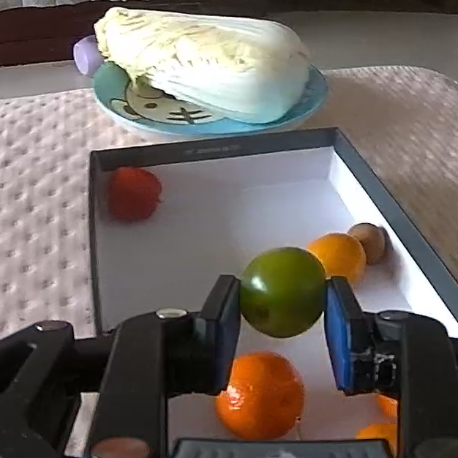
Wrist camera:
If a lidar swept both from the same distance, which of the cabbage at (246, 71) or the red fruit at (132, 196) would it hit with fewer beams?
(A) the cabbage
(B) the red fruit
Answer:
(B) the red fruit
If the robot must push one through a tight opening, which is the safer choice, the red fruit at (132, 196) or the cabbage at (246, 71)?
(A) the cabbage
(B) the red fruit
Answer:
(B) the red fruit
Of the cabbage at (246, 71) and the red fruit at (132, 196), how many sit further right in the photo than the red fruit at (132, 196): none or one?
(A) none
(B) one
Answer:
(B) one
In pixel coordinates where y counts downward from the top row, which of the red fruit at (132, 196) or the cabbage at (246, 71) has the larger y value?
(A) the cabbage
(B) the red fruit
Answer:
(B) the red fruit
If a tool must reach the red fruit at (132, 196) from the side facing the cabbage at (246, 71), is that left or right, from the camera's view?
(A) right
(B) left
Answer:
(A) right
